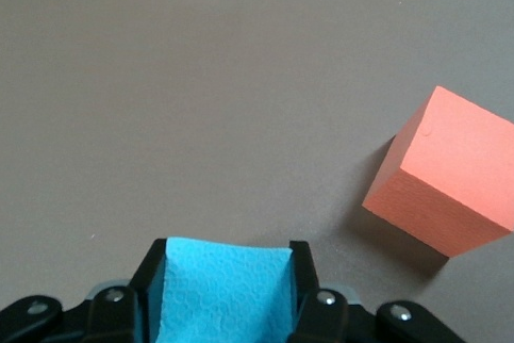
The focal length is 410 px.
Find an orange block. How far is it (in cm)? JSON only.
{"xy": [452, 172], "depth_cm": 20.5}
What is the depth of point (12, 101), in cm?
26.7
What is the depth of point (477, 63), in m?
0.33
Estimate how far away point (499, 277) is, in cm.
24.1
